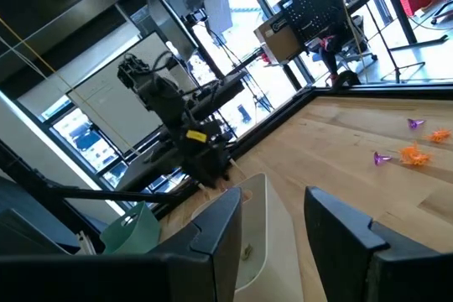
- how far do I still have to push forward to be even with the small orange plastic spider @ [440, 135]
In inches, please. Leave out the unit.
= 9.5
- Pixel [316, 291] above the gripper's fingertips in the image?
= nope
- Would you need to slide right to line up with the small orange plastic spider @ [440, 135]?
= yep
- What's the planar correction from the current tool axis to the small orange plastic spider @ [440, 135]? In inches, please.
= 9.3 to the right, 1.9 down
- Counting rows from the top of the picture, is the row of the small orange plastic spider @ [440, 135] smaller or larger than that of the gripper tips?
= smaller
